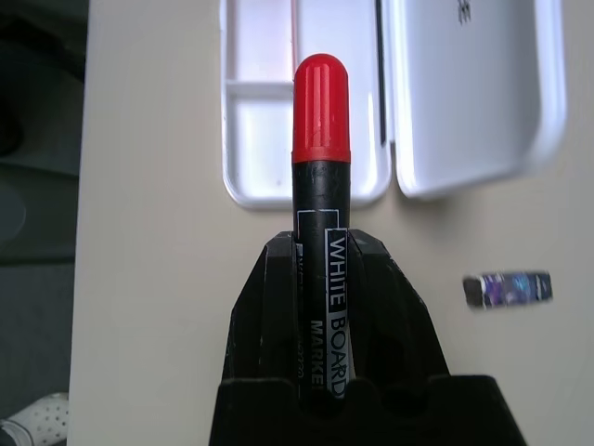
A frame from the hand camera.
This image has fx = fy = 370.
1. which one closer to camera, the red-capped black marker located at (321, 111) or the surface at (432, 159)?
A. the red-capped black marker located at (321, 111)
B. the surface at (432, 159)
A.
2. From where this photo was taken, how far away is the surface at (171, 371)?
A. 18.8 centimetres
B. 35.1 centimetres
A.
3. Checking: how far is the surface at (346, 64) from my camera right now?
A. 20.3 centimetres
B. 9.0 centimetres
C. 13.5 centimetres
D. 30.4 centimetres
A.
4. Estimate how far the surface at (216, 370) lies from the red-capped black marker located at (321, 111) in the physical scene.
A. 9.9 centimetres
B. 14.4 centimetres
B.
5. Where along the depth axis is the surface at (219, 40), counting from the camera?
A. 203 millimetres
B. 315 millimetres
A.
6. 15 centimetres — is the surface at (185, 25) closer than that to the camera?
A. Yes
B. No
B.
